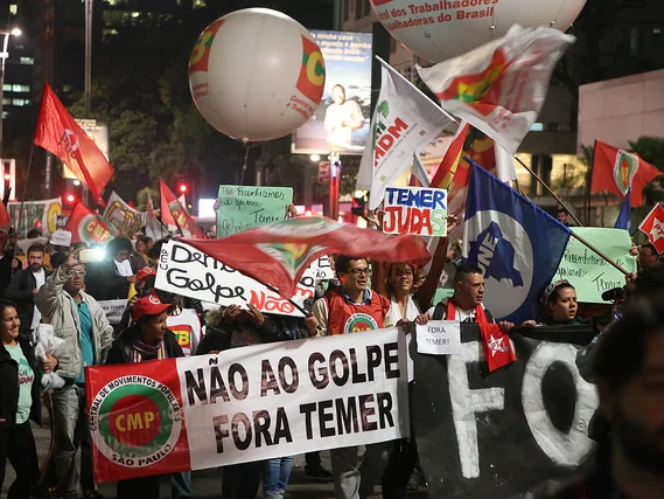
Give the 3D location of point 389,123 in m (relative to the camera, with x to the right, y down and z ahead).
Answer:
(0.52, -1.14, 10.46)

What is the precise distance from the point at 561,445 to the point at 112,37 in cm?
7563

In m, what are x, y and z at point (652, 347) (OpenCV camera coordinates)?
(0.50, 0.15, 1.80)

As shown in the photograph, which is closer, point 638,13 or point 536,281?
point 536,281

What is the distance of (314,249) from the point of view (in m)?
7.08

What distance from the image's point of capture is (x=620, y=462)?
1.80 m

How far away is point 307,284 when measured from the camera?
9686 millimetres

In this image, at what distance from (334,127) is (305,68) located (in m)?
19.0

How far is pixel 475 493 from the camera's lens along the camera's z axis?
24.1ft

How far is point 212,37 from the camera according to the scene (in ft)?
47.4

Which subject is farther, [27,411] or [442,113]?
[442,113]

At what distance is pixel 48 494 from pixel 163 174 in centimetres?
5592

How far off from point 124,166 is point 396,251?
5747 centimetres

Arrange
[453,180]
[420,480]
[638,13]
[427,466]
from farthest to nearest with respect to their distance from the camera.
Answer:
[638,13]
[453,180]
[420,480]
[427,466]

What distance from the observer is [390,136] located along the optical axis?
1045cm

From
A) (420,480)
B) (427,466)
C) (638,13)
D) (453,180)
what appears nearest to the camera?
(427,466)

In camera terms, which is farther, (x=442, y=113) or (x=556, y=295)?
(x=442, y=113)

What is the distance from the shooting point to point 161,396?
7.37 metres

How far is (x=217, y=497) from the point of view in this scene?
8910 mm

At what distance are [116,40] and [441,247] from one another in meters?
68.8

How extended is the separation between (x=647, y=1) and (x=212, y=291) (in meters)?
51.3

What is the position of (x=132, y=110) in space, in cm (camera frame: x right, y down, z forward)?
(-1097, -764, 6313)

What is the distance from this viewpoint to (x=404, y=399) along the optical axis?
7582mm
